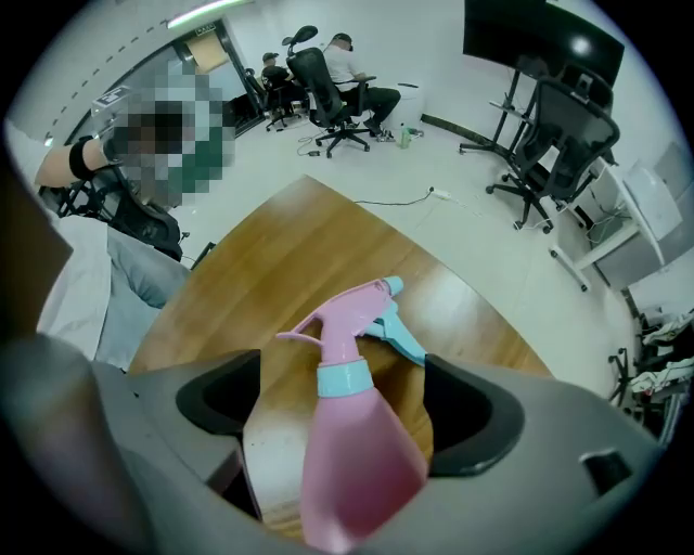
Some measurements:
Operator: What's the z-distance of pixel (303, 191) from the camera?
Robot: 20.8 centimetres
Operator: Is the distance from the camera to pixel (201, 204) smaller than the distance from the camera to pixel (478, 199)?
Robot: no
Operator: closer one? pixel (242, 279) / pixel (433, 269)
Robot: pixel (433, 269)
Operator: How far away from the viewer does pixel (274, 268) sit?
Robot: 16.7 centimetres
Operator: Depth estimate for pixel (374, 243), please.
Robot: 15.9 centimetres
